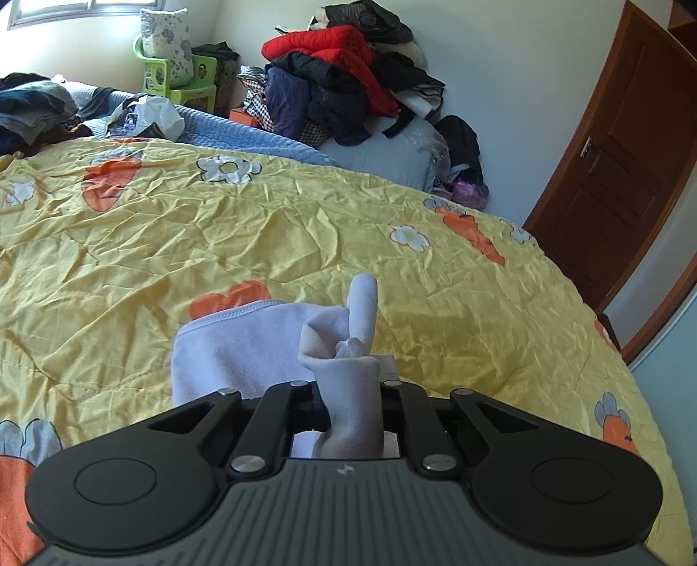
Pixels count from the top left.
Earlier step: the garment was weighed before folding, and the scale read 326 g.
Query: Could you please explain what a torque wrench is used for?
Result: It tightens bolts or nuts to a specific, controlled torque.
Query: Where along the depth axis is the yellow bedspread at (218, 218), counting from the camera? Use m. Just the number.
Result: 0.35
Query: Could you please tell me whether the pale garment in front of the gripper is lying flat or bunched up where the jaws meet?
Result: Bunched up
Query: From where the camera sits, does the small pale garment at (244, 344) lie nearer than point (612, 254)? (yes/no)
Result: yes
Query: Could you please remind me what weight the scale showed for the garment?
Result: 326 g
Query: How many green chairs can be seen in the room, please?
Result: One
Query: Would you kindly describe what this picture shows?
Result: A black gripper holds a pale lavender garment over a yellow bedspread with carrot and flower patterns, with a heap of clothes, a green chair and a brown door in the background.
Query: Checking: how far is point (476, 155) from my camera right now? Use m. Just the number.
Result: 1.61
